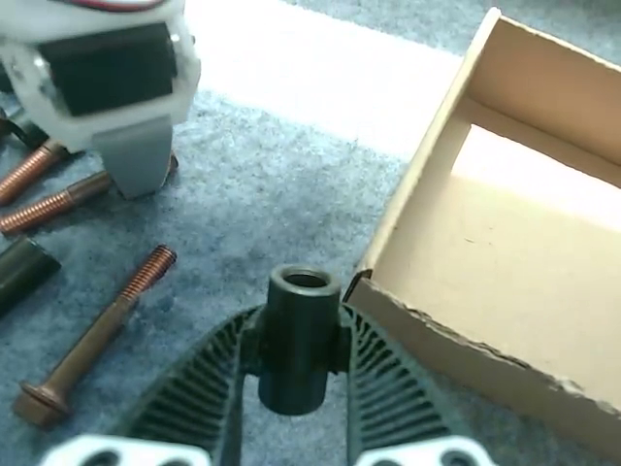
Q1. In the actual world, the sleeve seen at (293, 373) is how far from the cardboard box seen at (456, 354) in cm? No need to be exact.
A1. 6

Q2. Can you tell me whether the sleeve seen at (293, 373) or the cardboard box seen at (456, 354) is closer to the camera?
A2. sleeve

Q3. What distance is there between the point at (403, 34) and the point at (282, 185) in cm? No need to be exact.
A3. 14

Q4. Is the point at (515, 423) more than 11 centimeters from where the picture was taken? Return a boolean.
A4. true

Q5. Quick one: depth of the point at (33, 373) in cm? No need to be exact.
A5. 16

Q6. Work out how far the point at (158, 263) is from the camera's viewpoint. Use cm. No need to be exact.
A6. 18

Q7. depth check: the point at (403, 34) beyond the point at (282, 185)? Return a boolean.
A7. true

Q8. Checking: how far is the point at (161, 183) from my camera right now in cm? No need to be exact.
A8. 19

